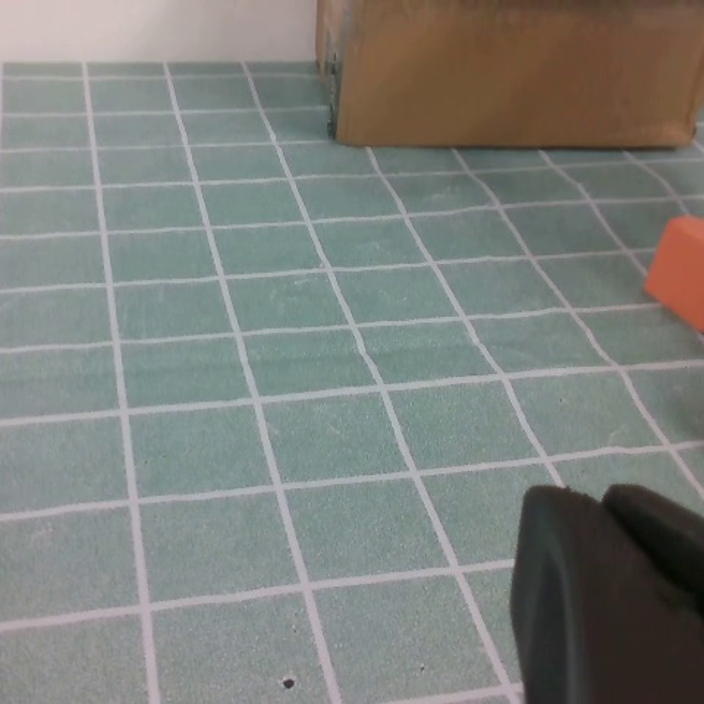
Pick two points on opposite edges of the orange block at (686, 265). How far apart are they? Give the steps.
True size ≈ 4.4 cm
Edges: (686, 216), (686, 323)
Size in the image = 323 - 216 = 107 px
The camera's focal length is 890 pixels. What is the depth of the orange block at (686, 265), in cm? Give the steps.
Distance from the camera = focal length * true size / size in the image = 890 * 4.4 / 107 = 36.6 cm
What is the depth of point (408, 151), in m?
0.484
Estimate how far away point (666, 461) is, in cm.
32.1
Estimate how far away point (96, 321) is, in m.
0.358
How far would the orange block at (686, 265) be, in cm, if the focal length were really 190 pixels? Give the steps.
Distance from the camera = focal length * true size / size in the image = 190 * 4.4 / 107 = 7.8 cm
